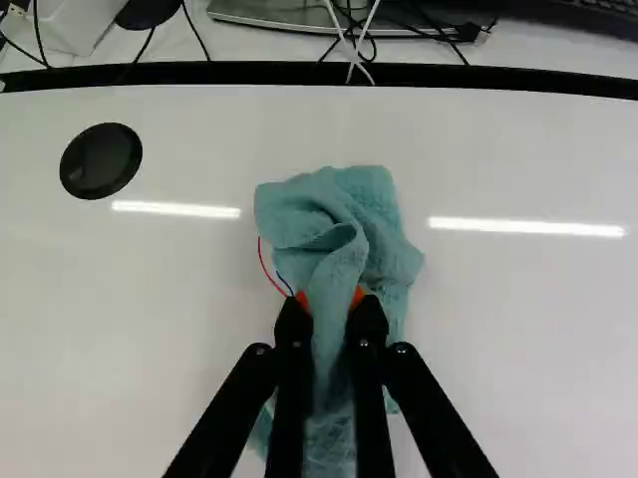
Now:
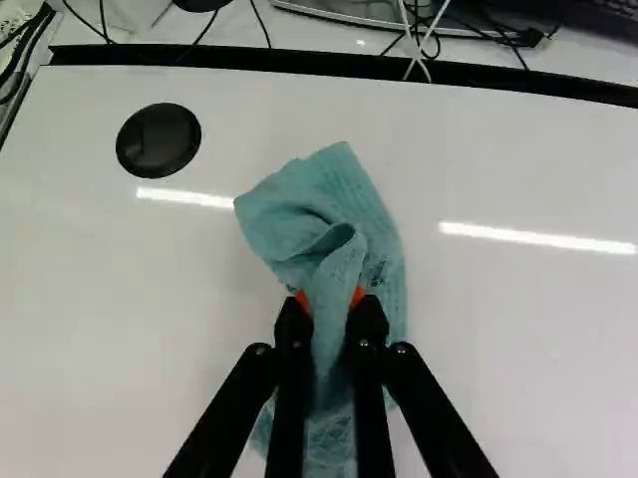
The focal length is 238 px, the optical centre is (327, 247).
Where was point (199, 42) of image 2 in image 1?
[139, 60]
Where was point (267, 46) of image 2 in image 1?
[206, 59]
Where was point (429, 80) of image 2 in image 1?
[371, 82]
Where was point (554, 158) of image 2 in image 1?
[496, 152]
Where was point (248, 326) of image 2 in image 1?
[193, 341]
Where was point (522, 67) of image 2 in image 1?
[462, 62]
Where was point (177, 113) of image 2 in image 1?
[118, 132]
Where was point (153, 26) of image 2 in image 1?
[95, 47]
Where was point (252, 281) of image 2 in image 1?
[196, 296]
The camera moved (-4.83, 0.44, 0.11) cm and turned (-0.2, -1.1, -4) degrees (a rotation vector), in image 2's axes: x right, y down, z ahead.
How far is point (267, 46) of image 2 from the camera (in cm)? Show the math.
In image 1: (206, 59)
Lens distortion: small
Without the rotation = (206, 59) rotated by (0.2, 1.1, 4) degrees = (225, 52)
Shift in x = 225 - 267 = -42 px
Pixels from centre = 225 - 327 = -102 px
Depth = (focal length * move right - pixels from centre * move ahead) / shift = (238 * (-4.83) - (-102) * 0.11) / (-42) = (-1149.54 - (-11.22)) / (-42) = -1138.32 / (-42) = 27.1 cm
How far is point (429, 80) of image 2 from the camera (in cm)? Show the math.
In image 1: (371, 82)
Lens distortion: small
Without the rotation = (371, 82) rotated by (0.2, 1.1, 4) degrees = (387, 84)
Shift in x = 387 - 429 = -42 px
Pixels from centre = 387 - 327 = 60 px
Depth = (focal length * move right - pixels from centre * move ahead) / shift = (238 * (-4.83) - 60 * 0.11) / (-42) = (-1149.54 - 6.6) / (-42) = -1156.14 / (-42) = 27.5 cm
